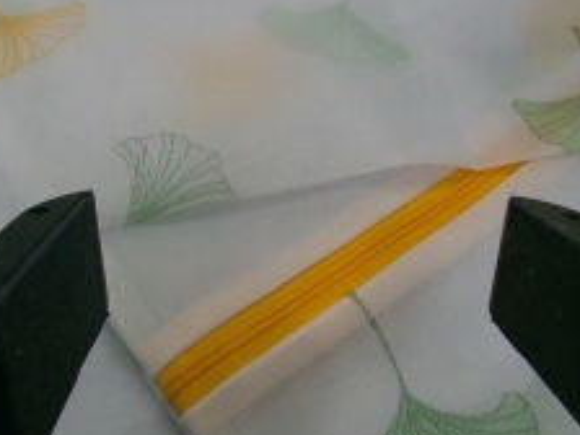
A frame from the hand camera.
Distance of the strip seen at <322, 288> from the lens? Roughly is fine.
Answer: ~15 centimeters
